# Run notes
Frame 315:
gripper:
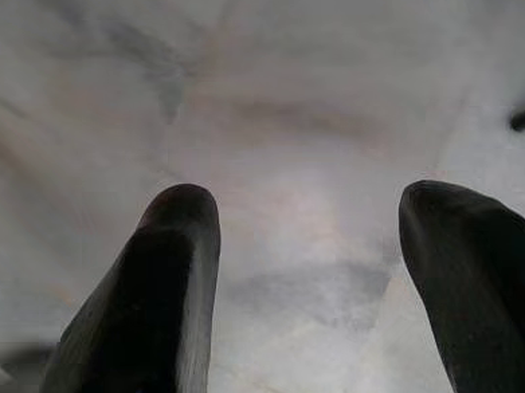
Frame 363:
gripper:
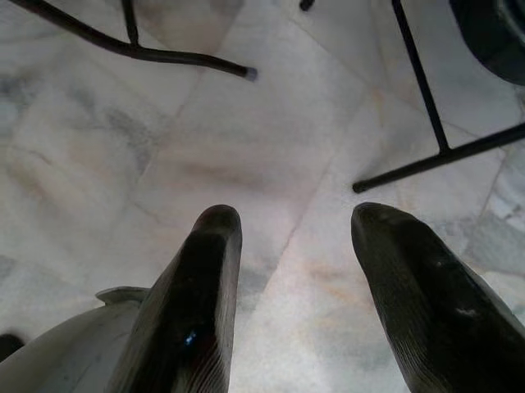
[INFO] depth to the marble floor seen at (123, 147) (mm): 681
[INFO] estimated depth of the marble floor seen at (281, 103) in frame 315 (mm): 686
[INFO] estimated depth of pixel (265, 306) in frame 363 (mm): 637
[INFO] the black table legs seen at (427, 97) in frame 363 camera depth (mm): 525
